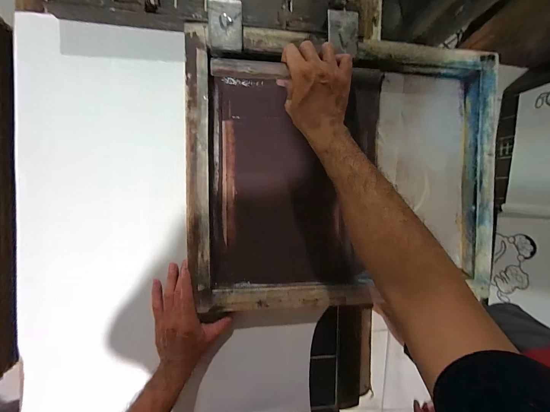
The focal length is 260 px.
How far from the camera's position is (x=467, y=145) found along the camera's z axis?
511 millimetres

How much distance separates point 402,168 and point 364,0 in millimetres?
321

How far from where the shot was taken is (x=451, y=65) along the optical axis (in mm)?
487

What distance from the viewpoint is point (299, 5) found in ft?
1.570

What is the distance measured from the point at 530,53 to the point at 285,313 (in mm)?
1577

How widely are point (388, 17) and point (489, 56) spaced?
3.368 ft

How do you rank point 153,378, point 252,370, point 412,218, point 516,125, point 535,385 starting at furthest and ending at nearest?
point 516,125
point 252,370
point 153,378
point 412,218
point 535,385

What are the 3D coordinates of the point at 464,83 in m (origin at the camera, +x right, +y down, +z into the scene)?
(0.369, -0.239, 0.516)

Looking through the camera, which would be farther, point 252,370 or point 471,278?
point 252,370

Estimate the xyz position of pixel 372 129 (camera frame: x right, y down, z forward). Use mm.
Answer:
(183, -144, 498)

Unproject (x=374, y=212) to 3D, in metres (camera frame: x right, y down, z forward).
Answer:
(0.115, 0.007, 0.304)

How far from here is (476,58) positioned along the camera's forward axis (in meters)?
0.487

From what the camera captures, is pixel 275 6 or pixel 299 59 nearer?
pixel 299 59

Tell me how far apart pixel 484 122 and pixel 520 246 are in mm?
1077

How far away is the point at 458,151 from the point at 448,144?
0.071 ft

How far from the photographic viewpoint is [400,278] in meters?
0.274

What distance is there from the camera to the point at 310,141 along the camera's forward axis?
0.368m

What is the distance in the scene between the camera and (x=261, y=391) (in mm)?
576

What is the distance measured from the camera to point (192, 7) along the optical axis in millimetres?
451

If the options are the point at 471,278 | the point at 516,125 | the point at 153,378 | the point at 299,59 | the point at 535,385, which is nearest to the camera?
the point at 535,385

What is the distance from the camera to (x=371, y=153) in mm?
501

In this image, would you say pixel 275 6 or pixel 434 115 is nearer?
pixel 275 6

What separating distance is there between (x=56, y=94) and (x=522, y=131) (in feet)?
5.521
